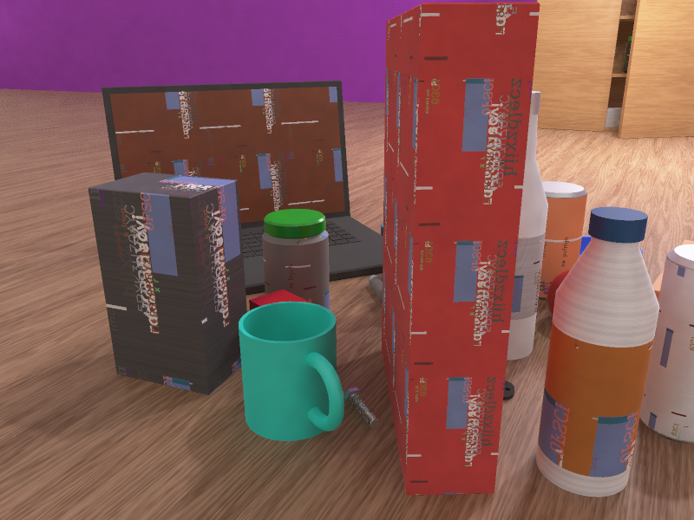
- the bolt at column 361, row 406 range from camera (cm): 45.2
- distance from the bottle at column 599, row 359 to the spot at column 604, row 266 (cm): 5.4
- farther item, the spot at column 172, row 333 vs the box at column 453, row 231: spot at column 172, row 333
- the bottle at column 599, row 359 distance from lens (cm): 34.2
